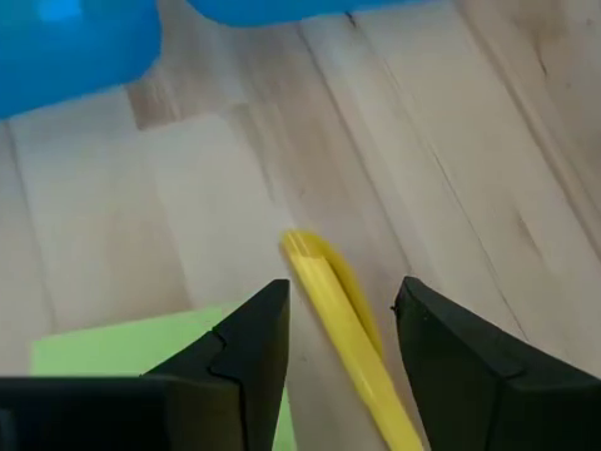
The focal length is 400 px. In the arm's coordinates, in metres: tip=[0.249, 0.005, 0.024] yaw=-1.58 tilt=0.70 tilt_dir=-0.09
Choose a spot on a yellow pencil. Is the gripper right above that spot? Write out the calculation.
Yellow pencil: at (339, 315)
Going straight down, the gripper lands at: (332, 310)
Error right in the image ≈ 0.002 m
Error up in the image ≈ -0.001 m
Image right, in the arm's axes = (cos(yaw), sin(yaw)) = (cos(-1.58), sin(-1.58)) = (-0.009, -1.000)
Image up, in the arm's axes = (-sin(yaw), cos(yaw)) = (1.000, -0.009)
Move = error right * image right + error up * image up = 0.002 * (-0.009, -1.000) + (-0.001) * (1.000, -0.009) = (-0.001, -0.002) m
New position = tip + move = (0.249, 0.005) + (-0.001, -0.002) = (0.248, 0.003) m
Distance to move = sqrt((-0.001)^2 + (-0.002)^2) = 0.002 m
Lined up (within 0.02 m)? 0.002 < 0.02, so yes
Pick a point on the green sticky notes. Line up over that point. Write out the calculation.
Green sticky notes: at (140, 345)
Going straight down, the gripper lands at: (332, 310)
Error right in the image ≈ -0.063 m
Error up in the image ≈ -0.012 m
Image right, in the arm's axes = (cos(yaw), sin(yaw)) = (cos(-1.58), sin(-1.58)) = (-0.009, -1.000)
Image up, in the arm's axes = (-sin(yaw), cos(yaw)) = (1.000, -0.009)
Move = error right * image right + error up * image up = -0.063 * (-0.009, -1.000) + (-0.012) * (1.000, -0.009) = (-0.011, 0.063) m
New position = tip + move = (0.249, 0.005) + (-0.011, 0.063) = (0.238, 0.068) m
Distance to move = sqrt((-0.011)^2 + 0.063^2) = 0.064 m
Lined up to begin with (within 0.02 m)? 0.064 >= 0.02, so no
